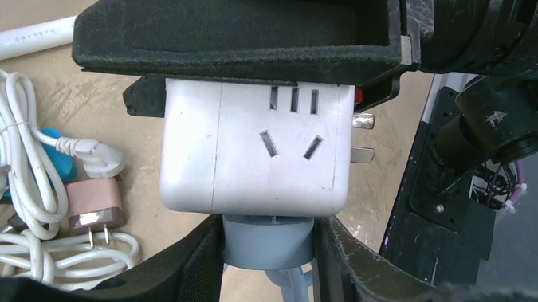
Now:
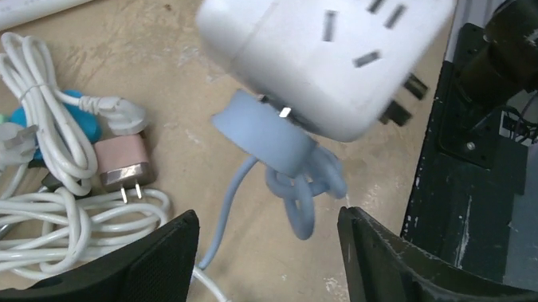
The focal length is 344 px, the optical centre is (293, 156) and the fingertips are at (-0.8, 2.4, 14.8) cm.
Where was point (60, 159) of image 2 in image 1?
[28, 204]
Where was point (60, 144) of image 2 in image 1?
[32, 186]
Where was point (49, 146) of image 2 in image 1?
[19, 190]
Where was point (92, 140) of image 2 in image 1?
[65, 181]
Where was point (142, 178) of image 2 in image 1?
[111, 223]
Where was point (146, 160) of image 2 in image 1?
[117, 204]
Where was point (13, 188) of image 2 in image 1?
out of view
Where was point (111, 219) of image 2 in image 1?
[76, 265]
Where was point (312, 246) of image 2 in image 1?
[276, 301]
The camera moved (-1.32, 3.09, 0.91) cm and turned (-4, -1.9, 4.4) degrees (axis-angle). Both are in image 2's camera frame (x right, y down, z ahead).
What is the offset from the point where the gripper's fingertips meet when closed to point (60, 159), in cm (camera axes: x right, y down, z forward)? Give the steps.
Same point in image 1: (28, 204)
Lens distortion: small
With the camera's turn undone = (28, 204) rotated by (4, 1.9, -4.4) degrees = (51, 198)
Shift in y = 198 − 159 = 39 px
Pixels from centre = 198 − 156 = 42 px
Depth = (focal length × move down − pixels from centre × move ahead) ÷ shift = (344 × 3.09 − 42 × 0.91) ÷ 39 = (1062.96 − 38.22) ÷ 39 = 1024.74 ÷ 39 = 26.3 cm
Right of the camera ≈ -18.1 cm
Down from the camera ≈ 0.2 cm
Offset = (right, down, depth) − fingertips = (-18.1, 0.2, 26.3) − (-0.8, 2.4, 14.8) = (-17.3, -2.2, 11.5) cm
Would closing now pinch that exact spot? no
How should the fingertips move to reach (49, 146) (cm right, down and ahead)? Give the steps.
Same point in image 1: (19, 190)
Lens distortion: small
With the camera's turn undone = (19, 190) rotated by (4, 1.9, -4.4) degrees = (41, 185)
Shift in y = 185 − 146 = 39 px
Pixels from centre = 185 − 156 = 29 px
Depth = (focal length × move down − pixels from centre × move ahead) ÷ shift = (344 × 3.09 − 29 × 0.91) ÷ 39 = (1062.96 − 26.39) ÷ 39 = 1036.57 ÷ 39 = 26.6 cm
Right of the camera ≈ -19.1 cm
Down from the camera ≈ -0.8 cm
Offset = (right, down, depth) − fingertips = (-19.1, -0.8, 26.6) − (-0.8, 2.4, 14.8) = (-18.3, -3.2, 11.8) cm
Would closing now pinch that exact spot? no
